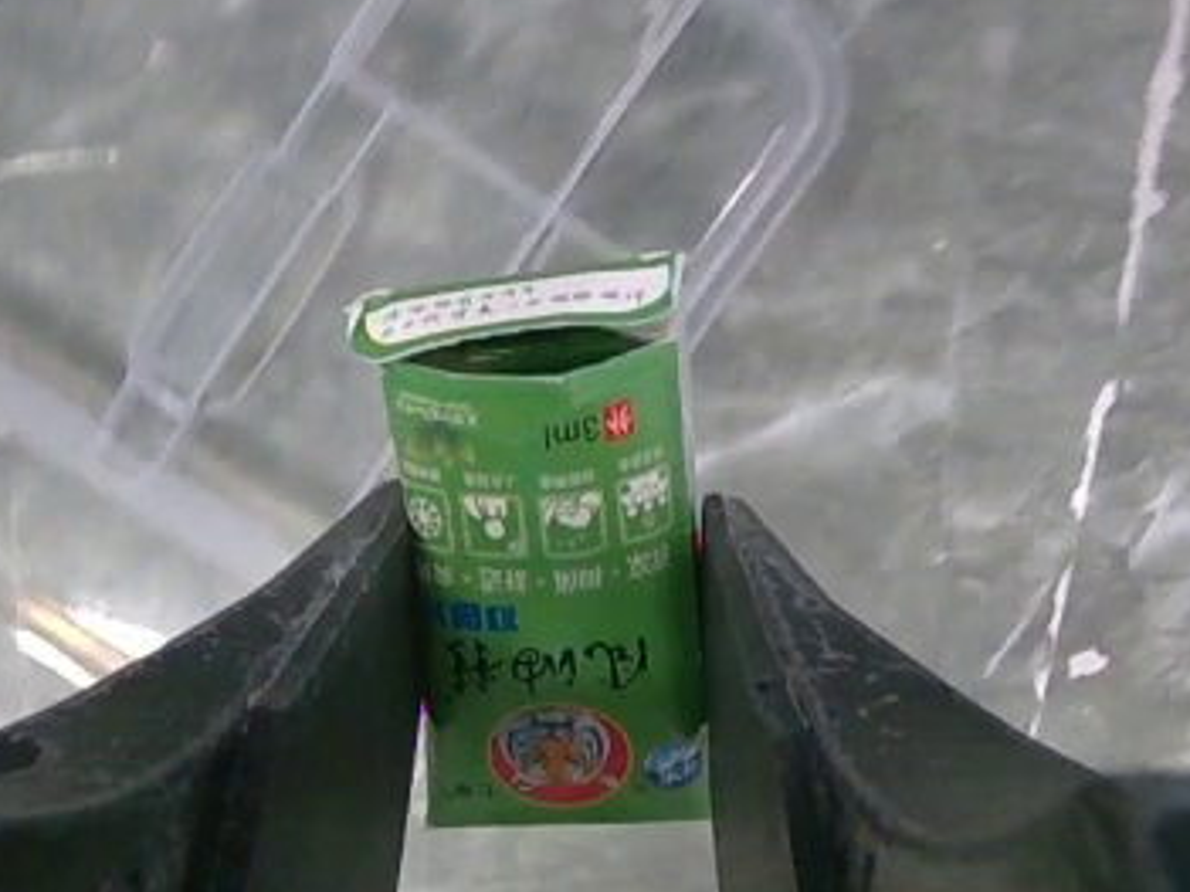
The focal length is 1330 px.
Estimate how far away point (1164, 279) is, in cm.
28.3
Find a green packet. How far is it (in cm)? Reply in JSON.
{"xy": [540, 384], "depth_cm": 12.8}
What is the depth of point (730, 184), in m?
0.274
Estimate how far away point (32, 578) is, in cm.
27.7
